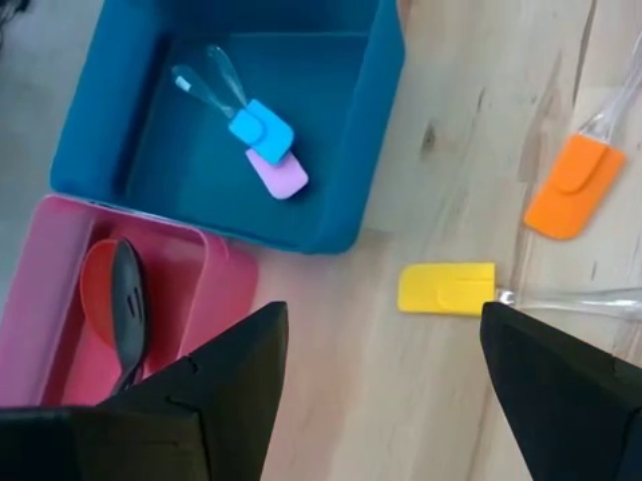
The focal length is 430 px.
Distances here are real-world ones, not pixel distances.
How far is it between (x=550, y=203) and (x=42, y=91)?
2.473m

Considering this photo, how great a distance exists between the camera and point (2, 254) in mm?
2018

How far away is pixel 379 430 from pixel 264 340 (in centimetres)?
21.6

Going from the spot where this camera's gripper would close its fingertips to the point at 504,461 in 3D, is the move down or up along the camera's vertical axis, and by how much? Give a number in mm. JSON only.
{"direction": "down", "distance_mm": 105}

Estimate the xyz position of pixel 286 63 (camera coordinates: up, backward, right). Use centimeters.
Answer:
(14.4, -35.4, -2.7)

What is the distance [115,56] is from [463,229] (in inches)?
12.81

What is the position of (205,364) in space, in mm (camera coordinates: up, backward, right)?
(-20, -72, -19)

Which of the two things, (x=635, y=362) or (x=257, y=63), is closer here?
(x=635, y=362)

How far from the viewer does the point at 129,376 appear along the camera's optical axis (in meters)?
0.322

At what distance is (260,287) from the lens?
0.328 meters

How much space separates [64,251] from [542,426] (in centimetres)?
39.9

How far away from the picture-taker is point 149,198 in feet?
1.297

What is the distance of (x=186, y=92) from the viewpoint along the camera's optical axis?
0.398 m

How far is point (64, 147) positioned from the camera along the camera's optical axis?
0.361 m

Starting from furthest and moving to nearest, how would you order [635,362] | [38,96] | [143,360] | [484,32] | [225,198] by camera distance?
[38,96], [225,198], [143,360], [484,32], [635,362]

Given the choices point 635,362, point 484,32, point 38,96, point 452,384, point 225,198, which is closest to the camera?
point 635,362

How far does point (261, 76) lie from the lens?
363mm

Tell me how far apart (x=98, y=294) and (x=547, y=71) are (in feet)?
1.232

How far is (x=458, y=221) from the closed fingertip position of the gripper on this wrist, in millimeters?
181

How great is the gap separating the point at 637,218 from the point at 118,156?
1.315ft

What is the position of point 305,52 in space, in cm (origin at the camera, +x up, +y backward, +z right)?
(15.0, -34.8, -1.2)

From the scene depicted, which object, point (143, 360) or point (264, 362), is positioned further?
point (143, 360)

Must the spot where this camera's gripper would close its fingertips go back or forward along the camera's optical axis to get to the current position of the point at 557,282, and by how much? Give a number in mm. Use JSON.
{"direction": "forward", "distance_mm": 131}

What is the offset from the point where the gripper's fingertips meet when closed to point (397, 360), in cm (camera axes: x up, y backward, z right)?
(-5.6, -16.4, 3.3)

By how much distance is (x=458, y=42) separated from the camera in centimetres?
29.3

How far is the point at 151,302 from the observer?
14.54 inches

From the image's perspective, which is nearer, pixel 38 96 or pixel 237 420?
pixel 237 420
